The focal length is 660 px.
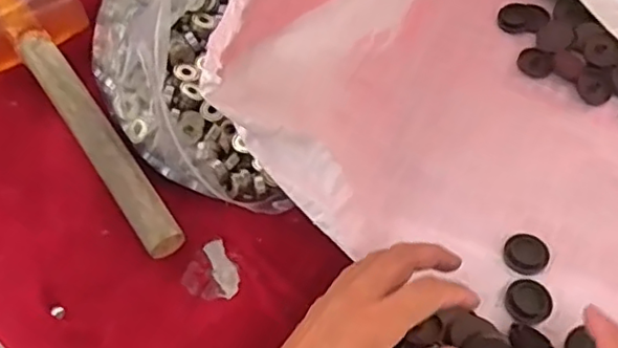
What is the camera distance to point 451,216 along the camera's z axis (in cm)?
51.2

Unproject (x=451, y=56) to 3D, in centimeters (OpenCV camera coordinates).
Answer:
(13.4, -11.1, 61.7)

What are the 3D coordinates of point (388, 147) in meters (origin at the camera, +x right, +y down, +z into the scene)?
(0.065, -0.022, 0.539)

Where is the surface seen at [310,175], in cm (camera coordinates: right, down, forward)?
(0.1, 0.1, 46.7)

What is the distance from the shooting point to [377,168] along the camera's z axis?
52.1 centimetres

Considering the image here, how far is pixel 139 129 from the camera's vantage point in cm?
51.0

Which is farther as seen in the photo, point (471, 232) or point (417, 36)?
point (417, 36)

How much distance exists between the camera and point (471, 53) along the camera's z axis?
62.0 cm

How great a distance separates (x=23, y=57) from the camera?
554 mm

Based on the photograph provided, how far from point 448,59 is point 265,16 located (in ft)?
0.98

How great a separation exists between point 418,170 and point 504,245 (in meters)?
0.09

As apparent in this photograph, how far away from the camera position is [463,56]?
61.8 centimetres

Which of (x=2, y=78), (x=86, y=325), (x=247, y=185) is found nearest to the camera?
(x=86, y=325)

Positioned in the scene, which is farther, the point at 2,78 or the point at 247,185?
the point at 2,78

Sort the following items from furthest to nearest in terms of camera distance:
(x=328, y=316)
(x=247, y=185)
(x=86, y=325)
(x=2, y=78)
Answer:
1. (x=2, y=78)
2. (x=247, y=185)
3. (x=86, y=325)
4. (x=328, y=316)

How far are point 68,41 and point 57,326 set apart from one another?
0.841ft

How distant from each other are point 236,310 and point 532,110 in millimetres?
317

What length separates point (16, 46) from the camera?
0.55 meters

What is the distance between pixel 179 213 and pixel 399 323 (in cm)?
20.3

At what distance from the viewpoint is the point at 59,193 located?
0.52 metres

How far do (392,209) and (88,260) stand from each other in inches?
9.12

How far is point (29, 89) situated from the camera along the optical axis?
1.861 ft

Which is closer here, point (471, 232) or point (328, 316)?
point (328, 316)
